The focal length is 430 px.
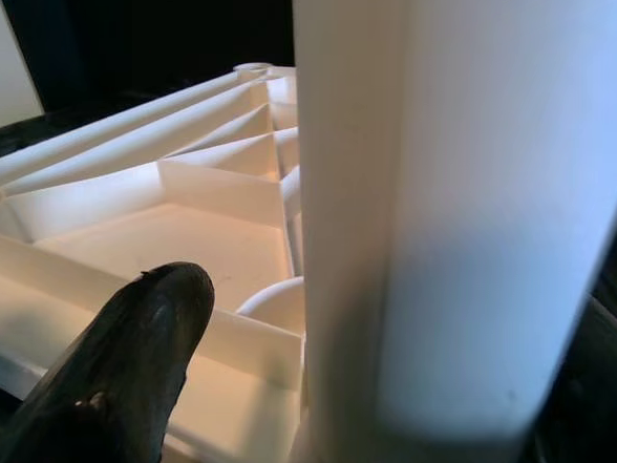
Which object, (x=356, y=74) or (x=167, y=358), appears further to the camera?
(x=167, y=358)

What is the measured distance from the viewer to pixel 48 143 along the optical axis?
0.853ft

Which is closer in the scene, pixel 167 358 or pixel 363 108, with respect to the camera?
pixel 363 108

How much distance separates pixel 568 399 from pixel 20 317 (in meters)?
0.178

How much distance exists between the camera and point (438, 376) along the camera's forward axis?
57 mm

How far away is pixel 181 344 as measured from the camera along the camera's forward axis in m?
0.080

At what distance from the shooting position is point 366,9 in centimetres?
4.7

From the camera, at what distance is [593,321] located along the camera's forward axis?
0.065 meters

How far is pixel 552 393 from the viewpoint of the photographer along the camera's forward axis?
63mm

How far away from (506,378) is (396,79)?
41 mm

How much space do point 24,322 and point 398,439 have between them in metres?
0.152

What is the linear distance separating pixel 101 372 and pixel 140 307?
0.013 metres

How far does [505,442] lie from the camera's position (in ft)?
0.207

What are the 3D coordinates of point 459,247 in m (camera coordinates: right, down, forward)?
(0.018, 0.002, 0.052)

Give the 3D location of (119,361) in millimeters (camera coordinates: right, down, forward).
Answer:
(-29, 20, 63)

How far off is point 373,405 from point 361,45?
51 millimetres

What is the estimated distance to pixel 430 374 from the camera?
0.057m

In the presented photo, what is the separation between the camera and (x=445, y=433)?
0.061m

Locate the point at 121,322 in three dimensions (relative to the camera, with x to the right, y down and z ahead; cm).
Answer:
(-3.0, 1.5, 6.8)

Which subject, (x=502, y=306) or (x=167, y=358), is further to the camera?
(x=167, y=358)

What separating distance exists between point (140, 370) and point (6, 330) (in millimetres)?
123
